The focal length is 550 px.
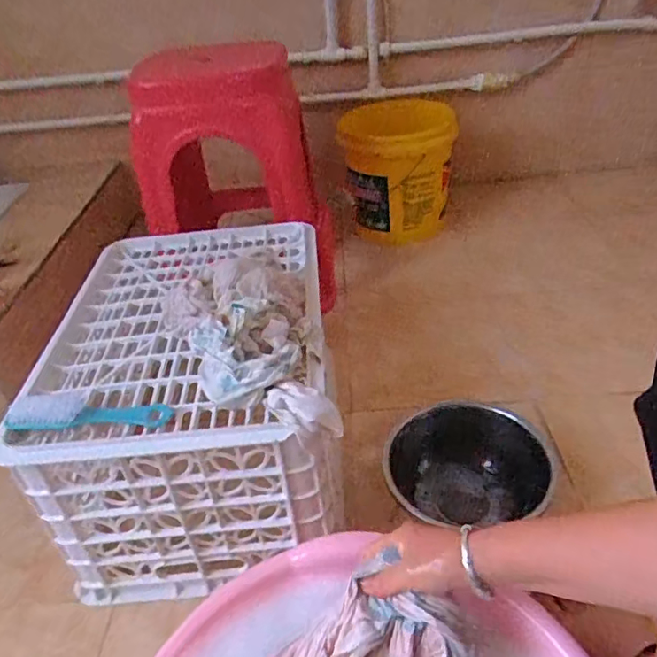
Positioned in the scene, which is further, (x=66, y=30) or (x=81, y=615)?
(x=66, y=30)

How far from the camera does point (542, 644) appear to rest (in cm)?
46.9

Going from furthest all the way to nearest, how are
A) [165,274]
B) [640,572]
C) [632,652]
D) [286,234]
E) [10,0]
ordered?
[10,0] > [286,234] > [165,274] > [632,652] > [640,572]

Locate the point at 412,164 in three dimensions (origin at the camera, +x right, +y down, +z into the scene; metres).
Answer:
(0.197, -0.386, 1.311)

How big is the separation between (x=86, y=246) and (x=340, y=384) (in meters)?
0.701

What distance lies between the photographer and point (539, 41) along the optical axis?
5.281ft

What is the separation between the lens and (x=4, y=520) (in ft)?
2.504

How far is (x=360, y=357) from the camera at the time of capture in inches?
39.23

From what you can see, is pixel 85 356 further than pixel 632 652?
Yes

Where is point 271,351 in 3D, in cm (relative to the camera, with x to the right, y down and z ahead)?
(-6.2, 2.6, 60.0)

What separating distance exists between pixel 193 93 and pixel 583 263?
1.012 metres

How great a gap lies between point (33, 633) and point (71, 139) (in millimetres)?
1376

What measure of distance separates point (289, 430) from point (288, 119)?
33.57 inches

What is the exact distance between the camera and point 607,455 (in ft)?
2.729

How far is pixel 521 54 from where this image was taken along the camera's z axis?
5.578ft

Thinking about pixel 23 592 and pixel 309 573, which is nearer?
pixel 309 573

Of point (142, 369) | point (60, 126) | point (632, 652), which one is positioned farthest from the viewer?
point (60, 126)

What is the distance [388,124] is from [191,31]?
0.615m

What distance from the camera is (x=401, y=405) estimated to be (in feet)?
3.064

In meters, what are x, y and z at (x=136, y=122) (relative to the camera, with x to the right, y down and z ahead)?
(-0.370, -0.396, 1.077)

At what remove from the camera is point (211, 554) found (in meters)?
0.642

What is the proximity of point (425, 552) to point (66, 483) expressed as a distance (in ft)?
1.214

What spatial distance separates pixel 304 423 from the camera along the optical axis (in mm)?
525
